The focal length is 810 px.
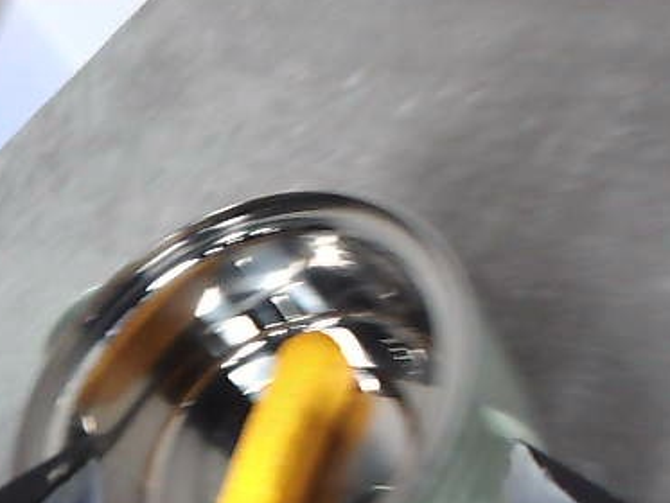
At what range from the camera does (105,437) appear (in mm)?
443

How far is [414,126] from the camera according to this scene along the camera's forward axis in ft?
2.183

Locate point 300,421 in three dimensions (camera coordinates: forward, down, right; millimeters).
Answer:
(408, 87, -17)

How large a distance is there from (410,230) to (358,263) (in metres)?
0.049

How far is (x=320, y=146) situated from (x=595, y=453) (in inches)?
14.51

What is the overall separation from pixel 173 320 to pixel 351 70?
36.9 cm

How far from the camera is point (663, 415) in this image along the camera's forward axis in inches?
16.60

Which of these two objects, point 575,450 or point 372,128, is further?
point 372,128

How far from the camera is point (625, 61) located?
2.009 ft

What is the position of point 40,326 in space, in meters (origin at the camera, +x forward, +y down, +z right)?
(0.690, 0.065, -0.255)

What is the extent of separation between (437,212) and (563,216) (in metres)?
0.090

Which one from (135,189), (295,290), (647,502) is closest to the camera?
(647,502)

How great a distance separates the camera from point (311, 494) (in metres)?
0.395

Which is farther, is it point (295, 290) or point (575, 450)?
point (295, 290)

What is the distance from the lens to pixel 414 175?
0.625 metres

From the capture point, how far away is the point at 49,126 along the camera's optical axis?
94.2 centimetres

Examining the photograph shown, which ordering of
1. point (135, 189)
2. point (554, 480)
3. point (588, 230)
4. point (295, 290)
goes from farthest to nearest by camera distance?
point (135, 189), point (588, 230), point (295, 290), point (554, 480)

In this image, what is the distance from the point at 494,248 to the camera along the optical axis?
54.3 cm

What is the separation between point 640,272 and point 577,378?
0.079 metres

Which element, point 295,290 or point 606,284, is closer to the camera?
point 295,290

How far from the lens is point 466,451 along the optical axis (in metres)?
0.320

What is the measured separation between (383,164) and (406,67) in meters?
0.121

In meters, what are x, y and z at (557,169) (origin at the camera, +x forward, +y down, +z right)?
(0.568, -0.056, 0.153)
